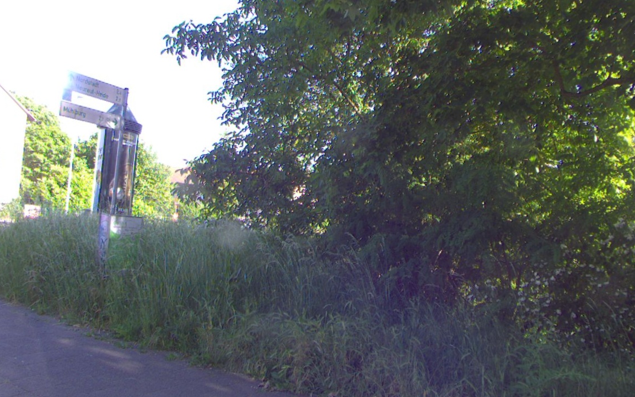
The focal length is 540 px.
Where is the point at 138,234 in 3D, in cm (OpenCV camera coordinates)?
(-224, 43, 671)

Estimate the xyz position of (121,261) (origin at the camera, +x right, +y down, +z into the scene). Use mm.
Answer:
(-2785, 864, 7571)

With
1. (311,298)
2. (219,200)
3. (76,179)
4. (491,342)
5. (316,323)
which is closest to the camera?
(491,342)

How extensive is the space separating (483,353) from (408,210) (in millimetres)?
2778

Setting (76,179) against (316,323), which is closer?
(316,323)

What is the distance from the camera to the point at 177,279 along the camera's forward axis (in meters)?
6.40

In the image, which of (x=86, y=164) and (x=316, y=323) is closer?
(x=316, y=323)

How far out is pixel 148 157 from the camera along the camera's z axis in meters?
42.9

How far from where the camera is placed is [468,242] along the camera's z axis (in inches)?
277

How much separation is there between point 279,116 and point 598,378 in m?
6.80

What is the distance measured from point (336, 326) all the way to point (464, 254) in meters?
3.59

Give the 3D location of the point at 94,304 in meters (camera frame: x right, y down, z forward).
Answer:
(-2.77, 1.26, 6.56)

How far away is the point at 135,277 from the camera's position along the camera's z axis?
7.02 meters

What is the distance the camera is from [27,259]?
294 inches

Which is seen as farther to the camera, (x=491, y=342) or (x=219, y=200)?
(x=219, y=200)

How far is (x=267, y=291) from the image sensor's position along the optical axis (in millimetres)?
7124

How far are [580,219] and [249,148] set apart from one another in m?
5.93

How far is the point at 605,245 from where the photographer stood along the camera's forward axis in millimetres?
8246

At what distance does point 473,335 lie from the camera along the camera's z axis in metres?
5.67

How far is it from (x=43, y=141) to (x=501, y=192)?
6334 cm

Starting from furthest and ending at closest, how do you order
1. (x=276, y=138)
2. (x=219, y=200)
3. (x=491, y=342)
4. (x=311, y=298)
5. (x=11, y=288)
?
(x=276, y=138), (x=219, y=200), (x=11, y=288), (x=311, y=298), (x=491, y=342)

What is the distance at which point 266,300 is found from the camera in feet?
24.0

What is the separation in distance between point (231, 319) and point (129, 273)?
1.70m
